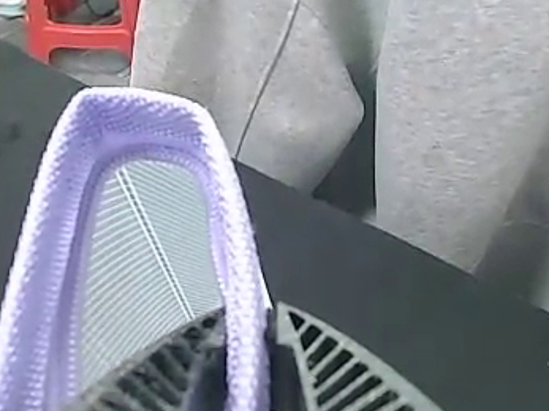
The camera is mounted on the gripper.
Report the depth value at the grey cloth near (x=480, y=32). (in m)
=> It's roughly 0.507 meters from the lens.
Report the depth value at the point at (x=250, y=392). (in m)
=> It's roughly 0.128 meters from the lens.
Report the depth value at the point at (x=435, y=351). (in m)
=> It's roughly 0.482 meters from the lens.
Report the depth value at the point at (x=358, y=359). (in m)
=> It's roughly 0.120 meters from the lens.
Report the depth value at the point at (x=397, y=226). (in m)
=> It's roughly 0.621 meters from the lens.
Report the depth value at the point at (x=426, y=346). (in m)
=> It's roughly 0.485 meters from the lens.
